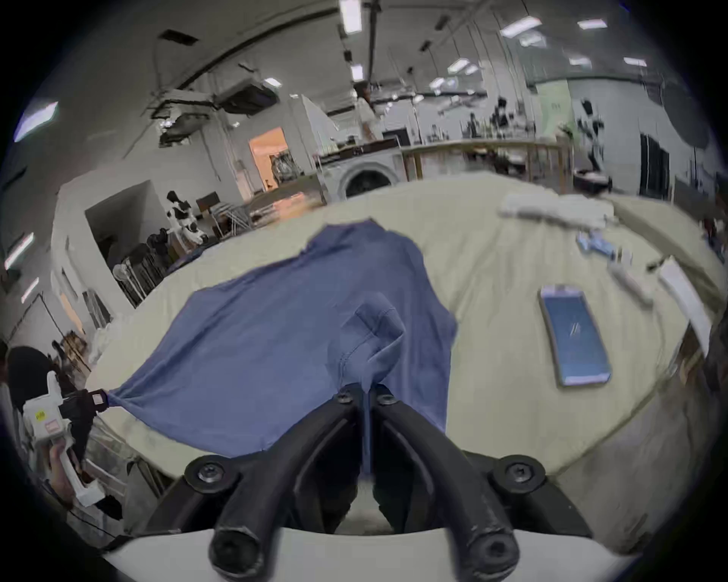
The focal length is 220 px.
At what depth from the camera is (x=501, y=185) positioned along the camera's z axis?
66.5cm

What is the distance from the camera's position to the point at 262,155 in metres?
5.27

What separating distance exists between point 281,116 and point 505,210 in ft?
22.60

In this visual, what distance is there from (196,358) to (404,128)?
8.73m

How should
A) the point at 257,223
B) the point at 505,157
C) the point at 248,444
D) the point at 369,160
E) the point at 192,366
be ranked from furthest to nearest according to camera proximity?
the point at 505,157 > the point at 257,223 > the point at 369,160 > the point at 192,366 > the point at 248,444

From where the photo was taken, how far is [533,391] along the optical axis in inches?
6.10

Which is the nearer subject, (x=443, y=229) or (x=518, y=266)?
(x=518, y=266)

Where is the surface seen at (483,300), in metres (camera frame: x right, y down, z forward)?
(0.163, 0.012, 0.266)

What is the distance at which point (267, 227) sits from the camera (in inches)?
39.40

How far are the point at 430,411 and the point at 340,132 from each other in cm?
893.0

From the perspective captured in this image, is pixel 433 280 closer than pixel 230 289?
Yes

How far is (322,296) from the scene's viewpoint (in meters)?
0.38

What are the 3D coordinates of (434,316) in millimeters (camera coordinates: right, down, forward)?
(88, 32, 260)

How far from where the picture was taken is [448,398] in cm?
18.5

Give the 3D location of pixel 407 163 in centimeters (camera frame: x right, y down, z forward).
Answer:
(32.0, -94.7, 140.5)

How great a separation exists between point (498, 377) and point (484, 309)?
0.325ft

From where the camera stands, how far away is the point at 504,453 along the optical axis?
0.13 metres

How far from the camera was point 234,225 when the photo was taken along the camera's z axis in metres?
4.22

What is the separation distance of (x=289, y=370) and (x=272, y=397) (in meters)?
0.04

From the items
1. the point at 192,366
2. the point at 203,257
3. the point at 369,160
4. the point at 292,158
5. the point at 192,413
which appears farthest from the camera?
the point at 292,158

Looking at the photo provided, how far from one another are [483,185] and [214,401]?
1019mm

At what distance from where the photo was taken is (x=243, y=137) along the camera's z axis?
4.73 metres

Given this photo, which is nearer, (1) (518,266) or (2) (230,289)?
(1) (518,266)
